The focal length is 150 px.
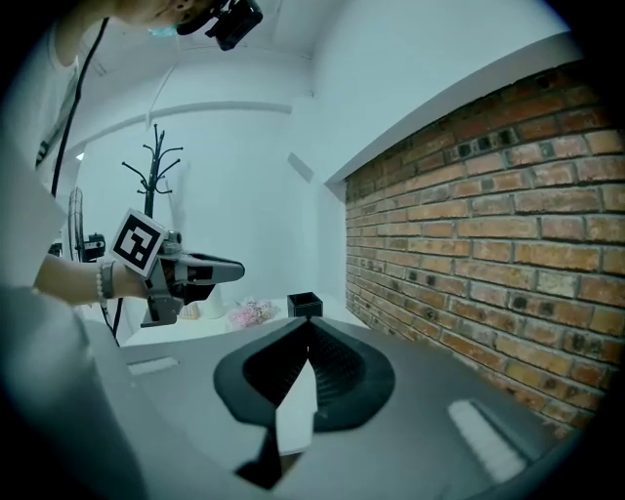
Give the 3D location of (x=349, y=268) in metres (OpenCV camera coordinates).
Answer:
(0.241, 0.140, 0.909)

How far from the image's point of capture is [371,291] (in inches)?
27.77

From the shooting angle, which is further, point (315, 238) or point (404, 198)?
point (315, 238)

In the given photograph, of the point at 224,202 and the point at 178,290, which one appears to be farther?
the point at 224,202

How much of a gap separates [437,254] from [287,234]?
0.83 meters

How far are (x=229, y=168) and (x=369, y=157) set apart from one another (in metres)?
0.87

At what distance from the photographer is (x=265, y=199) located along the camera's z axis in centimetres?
93.7

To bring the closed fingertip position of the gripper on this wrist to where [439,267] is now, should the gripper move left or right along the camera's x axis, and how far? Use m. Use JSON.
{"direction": "right", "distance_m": 0.419}

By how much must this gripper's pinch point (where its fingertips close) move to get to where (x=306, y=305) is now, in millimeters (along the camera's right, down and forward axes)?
(-6, 108, 278)

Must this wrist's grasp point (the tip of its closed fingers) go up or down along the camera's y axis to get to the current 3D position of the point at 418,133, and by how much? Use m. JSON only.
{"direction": "up", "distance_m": 0.466}

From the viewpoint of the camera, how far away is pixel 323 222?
2.977ft

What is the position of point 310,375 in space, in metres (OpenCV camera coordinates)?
(-0.002, 0.280, 0.258)

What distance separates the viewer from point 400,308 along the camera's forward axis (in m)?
0.52

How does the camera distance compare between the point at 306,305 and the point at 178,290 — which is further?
the point at 306,305

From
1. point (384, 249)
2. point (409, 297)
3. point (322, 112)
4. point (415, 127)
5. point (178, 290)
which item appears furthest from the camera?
point (322, 112)

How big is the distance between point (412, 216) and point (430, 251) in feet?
0.48

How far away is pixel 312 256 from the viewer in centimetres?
96.0

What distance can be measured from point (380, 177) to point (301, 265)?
72.6 cm

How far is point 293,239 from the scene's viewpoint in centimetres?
100.2

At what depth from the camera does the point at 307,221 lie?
102.1 centimetres

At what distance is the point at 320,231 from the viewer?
2.968ft

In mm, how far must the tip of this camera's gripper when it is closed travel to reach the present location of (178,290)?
205

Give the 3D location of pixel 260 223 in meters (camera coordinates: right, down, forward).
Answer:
(-0.334, -0.150, 0.935)

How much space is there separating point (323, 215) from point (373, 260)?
407 mm

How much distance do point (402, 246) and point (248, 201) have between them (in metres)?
0.91

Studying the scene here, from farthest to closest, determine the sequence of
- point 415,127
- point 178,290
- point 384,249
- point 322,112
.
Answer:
point 322,112, point 384,249, point 415,127, point 178,290

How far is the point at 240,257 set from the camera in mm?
908
